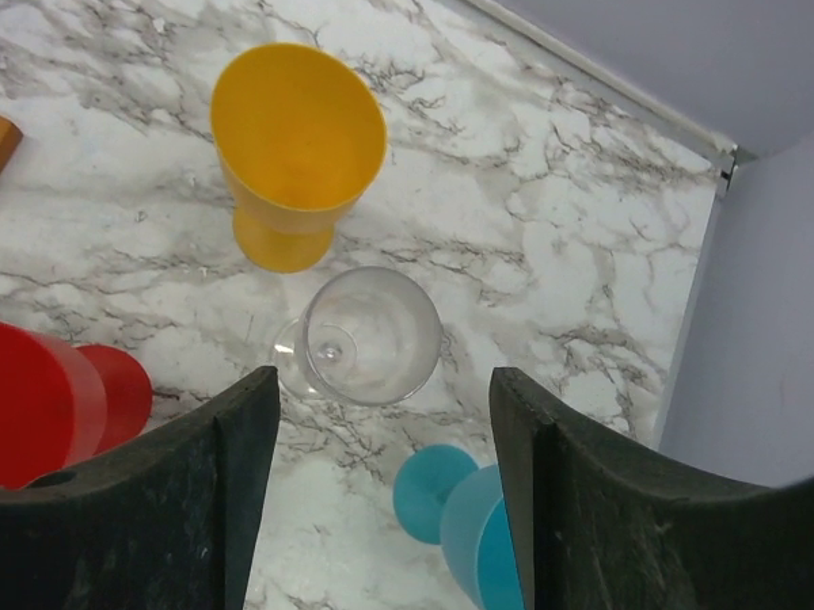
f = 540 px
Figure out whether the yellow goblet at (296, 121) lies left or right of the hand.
Looks like left.
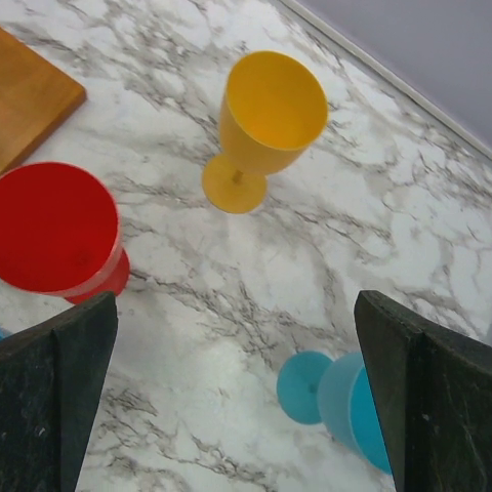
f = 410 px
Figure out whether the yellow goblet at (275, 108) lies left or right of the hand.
Looks like right.
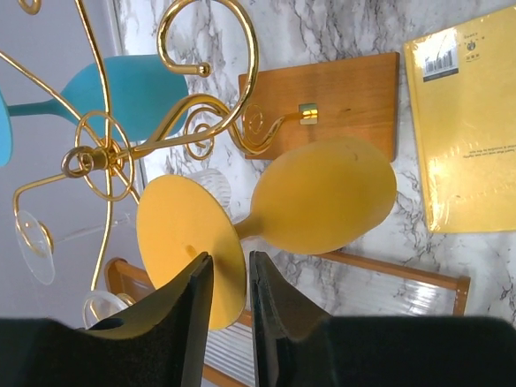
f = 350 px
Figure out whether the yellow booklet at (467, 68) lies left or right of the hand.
Looks like right.
